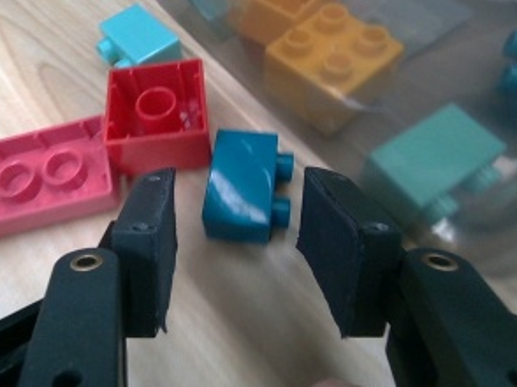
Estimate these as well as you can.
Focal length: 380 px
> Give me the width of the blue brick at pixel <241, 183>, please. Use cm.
Probably around 2.0 cm.
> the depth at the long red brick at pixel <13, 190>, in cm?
Approximately 12.4 cm.
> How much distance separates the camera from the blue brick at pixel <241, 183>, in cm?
Approximately 11.0 cm.
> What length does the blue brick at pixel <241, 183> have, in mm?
It's about 34 mm long.
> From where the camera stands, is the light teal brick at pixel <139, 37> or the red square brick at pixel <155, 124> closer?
The red square brick sits closer.
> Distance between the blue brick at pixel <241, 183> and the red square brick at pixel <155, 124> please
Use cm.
Best guess: 3.3 cm.
